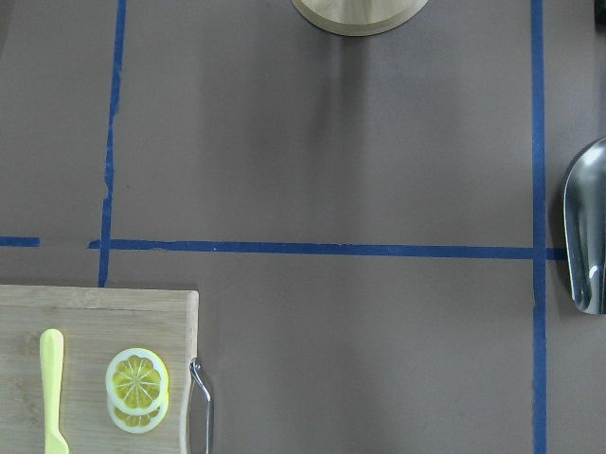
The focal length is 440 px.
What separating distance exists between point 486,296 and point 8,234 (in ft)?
1.54

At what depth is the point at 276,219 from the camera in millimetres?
410

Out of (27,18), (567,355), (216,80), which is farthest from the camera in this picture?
(27,18)

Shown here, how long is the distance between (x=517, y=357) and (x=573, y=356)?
4.5 cm

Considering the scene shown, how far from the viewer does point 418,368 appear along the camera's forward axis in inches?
15.01

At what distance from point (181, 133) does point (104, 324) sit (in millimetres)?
196

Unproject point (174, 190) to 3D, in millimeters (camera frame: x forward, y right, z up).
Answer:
(426, -126, 34)

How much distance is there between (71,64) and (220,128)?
0.18 metres

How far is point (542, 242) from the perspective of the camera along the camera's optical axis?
1.230 ft

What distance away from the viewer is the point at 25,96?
0.46 meters

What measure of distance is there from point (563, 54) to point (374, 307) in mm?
280

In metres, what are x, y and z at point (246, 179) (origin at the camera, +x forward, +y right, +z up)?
(0.417, -0.055, 0.044)

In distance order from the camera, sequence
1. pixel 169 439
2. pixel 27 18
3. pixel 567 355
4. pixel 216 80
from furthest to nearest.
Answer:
pixel 27 18
pixel 216 80
pixel 169 439
pixel 567 355

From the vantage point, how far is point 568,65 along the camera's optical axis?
1.257 feet

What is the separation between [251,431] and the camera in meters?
0.40

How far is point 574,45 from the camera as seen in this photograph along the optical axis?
38.4cm

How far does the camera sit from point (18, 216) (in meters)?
0.45

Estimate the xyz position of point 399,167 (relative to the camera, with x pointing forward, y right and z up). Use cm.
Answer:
(39.7, 8.6, 5.2)

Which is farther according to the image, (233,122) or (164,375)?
(233,122)

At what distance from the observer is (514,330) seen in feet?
1.22

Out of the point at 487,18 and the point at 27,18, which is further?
the point at 27,18

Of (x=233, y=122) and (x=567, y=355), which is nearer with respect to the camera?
(x=567, y=355)

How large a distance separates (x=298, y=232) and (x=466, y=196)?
15.3 centimetres
